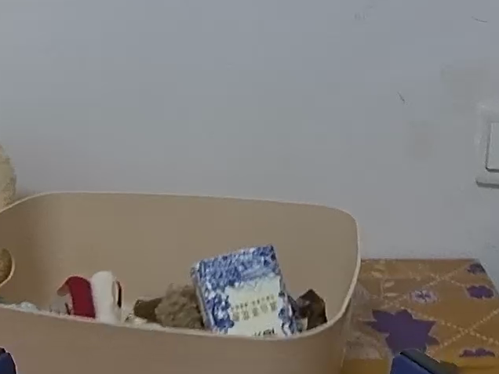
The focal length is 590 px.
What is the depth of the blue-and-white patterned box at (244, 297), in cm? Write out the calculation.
Physical size ≈ 5.0 cm
Edge pixels: (201, 309), (285, 287)
Size in the image = √((285 - 201)² + (309 - 287)²) = 87 px
Distance = focal length · physical size / size in the image = 590 · 5.0 / 87 = 33.9 cm
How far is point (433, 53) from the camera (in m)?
0.560
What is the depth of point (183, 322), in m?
0.343
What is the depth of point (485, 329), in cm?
49.0
